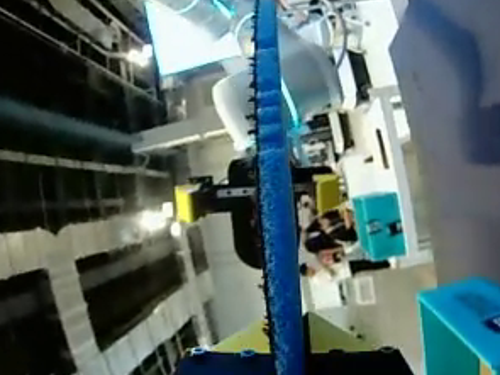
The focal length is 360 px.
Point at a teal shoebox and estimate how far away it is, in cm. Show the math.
Location: (378, 223)
Opposite edges: (373, 193), (385, 258)
Size in pixels = √((385 - 373)² + (258 - 193)²) = 66 px
Physical size ≈ 29.5 cm
Distance from the camera = focal length × physical size / size in pixels = 360 × 29.5 / 66 = 160.9 cm
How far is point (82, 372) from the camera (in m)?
4.21
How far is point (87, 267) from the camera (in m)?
4.92
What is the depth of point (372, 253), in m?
1.54
